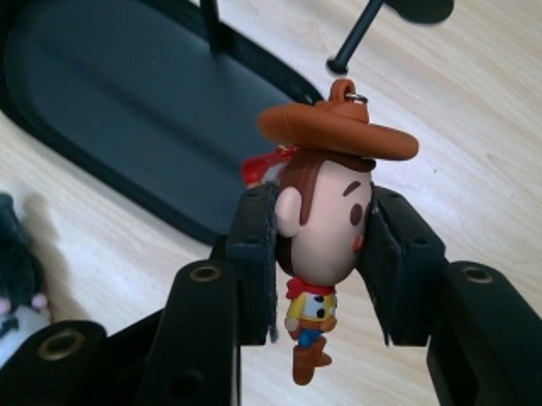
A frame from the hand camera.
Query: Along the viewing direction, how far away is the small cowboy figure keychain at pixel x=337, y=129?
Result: Approximately 8.5 cm.
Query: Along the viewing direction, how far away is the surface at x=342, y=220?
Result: Approximately 9.2 cm.
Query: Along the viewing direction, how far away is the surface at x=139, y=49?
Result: Approximately 31.1 cm.
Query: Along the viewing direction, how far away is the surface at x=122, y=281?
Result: Approximately 30.5 cm.
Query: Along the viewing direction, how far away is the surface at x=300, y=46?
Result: Approximately 31.9 cm.
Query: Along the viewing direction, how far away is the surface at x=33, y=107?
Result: Approximately 30.8 cm.
